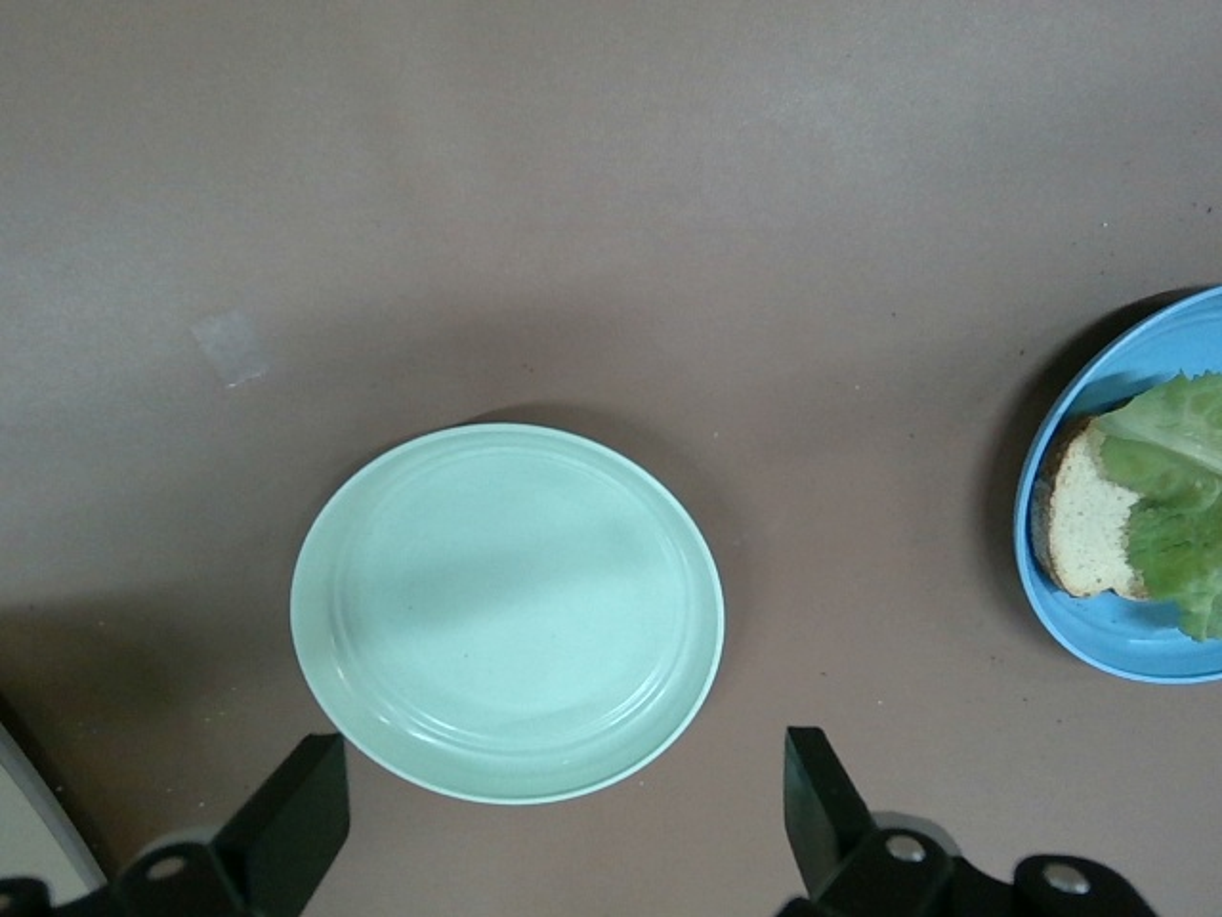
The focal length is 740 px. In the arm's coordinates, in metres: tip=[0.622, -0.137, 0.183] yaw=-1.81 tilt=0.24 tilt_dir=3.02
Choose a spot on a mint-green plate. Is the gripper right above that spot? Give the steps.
Mint-green plate: at (510, 608)
Where the gripper would land: (582, 476)
Error right in the image ≈ -0.038 m
Error up in the image ≈ -0.069 m
Image right, in the arm's axes = (cos(yaw), sin(yaw)) = (cos(-1.81), sin(-1.81)) = (-0.237, -0.972)
Image up, in the arm's axes = (-sin(yaw), cos(yaw)) = (0.972, -0.237)
Move = error right · image right + error up · image up = -0.038 · (-0.237, -0.972) + (-0.069) · (0.972, -0.237) = (-0.058, 0.053) m
Target = tip + move = (0.622, -0.137) + (-0.058, 0.053) = (0.564, -0.084) m
Length of the move = √((-0.058)² + 0.053²) = 0.079 m
Lined up (within 0.02 m)? 0.079 ≥ 0.02, so no
